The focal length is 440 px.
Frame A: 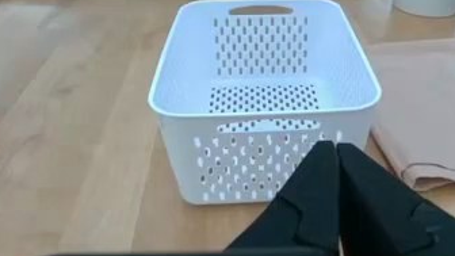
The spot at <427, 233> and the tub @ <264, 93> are 363 millimeters apart.
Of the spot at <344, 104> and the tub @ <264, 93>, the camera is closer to the spot at <344, 104>.
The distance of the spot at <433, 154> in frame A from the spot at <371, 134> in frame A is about 55 millimeters.
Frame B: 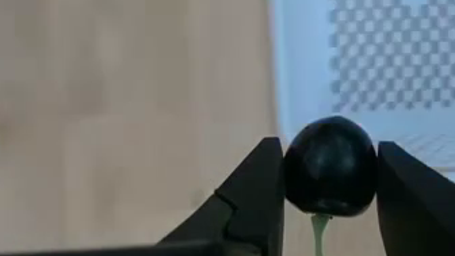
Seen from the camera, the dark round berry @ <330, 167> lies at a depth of 97 millimeters.
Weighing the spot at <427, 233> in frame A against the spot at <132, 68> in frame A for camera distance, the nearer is the spot at <427, 233> in frame A.
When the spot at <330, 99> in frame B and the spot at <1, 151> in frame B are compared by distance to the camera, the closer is the spot at <330, 99> in frame B.
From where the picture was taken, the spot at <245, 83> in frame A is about 437 millimeters away.
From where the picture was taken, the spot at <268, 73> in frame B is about 266 millimeters away.
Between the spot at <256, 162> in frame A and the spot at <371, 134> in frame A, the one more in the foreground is the spot at <256, 162> in frame A.
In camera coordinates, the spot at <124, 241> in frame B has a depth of 302 millimeters.
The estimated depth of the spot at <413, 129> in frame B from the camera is 244 millimeters.
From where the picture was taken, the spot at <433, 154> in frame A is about 325 millimeters away.
